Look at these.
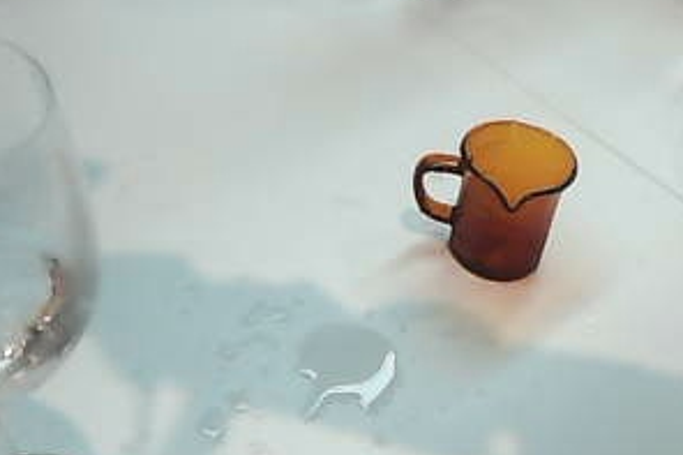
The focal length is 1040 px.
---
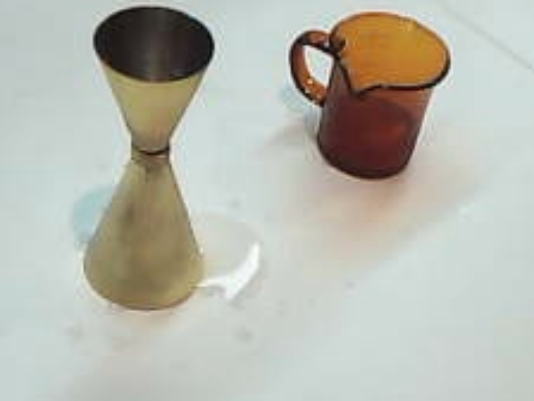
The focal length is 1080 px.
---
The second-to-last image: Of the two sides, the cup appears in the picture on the right.
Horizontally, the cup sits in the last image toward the right.
